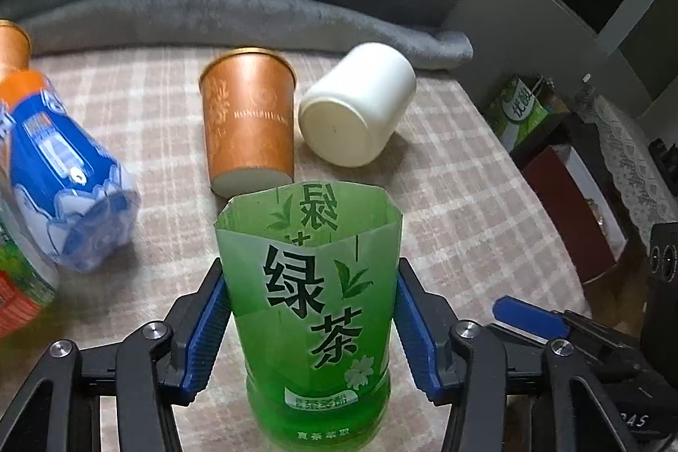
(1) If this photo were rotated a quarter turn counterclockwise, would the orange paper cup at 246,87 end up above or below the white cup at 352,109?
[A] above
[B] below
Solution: B
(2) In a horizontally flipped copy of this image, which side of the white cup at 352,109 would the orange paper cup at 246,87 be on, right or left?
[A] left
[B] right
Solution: B
